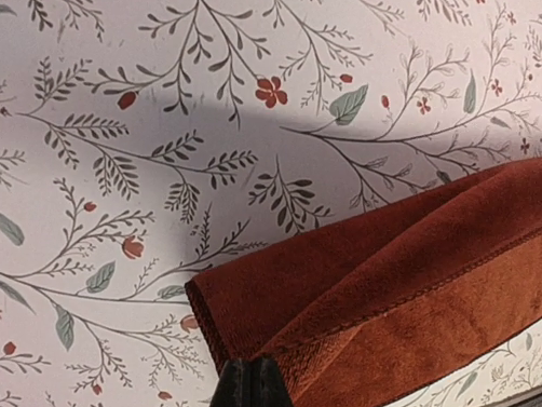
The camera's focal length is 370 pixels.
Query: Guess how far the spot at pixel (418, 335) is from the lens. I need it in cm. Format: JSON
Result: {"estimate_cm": 25.5}
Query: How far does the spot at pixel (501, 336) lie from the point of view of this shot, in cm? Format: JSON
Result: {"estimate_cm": 29.6}
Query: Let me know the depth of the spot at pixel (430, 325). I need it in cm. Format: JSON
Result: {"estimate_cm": 25.7}
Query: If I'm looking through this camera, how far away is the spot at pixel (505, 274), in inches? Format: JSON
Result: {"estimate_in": 10.9}
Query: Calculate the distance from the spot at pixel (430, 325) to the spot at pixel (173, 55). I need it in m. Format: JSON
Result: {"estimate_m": 0.258}
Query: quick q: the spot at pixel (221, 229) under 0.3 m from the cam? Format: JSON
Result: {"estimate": true}
